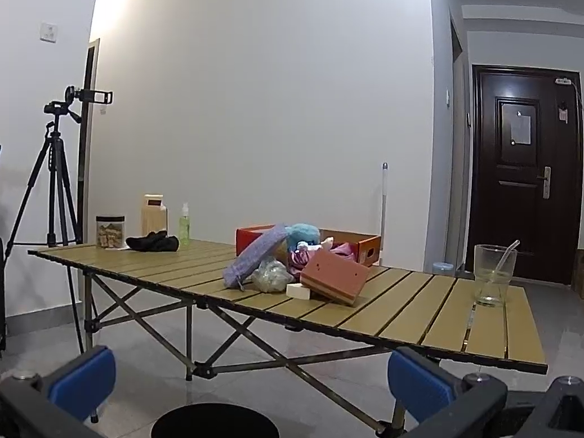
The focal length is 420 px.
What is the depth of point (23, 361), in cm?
141.1
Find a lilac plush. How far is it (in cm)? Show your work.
Location: (250, 258)
Edge pixels: (226, 286), (281, 224)
Size in the image = sqrt((281 - 226)^2 + (286 - 224)^2) = 83 px
True size ≈ 15.0 cm
Depth = focal length * true size / size in the image = 420 * 15.0 / 83 = 75.9 cm
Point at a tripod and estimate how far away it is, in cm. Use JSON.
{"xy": [53, 146], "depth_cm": 144.7}
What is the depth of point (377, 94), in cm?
206.1
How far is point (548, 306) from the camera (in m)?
2.549
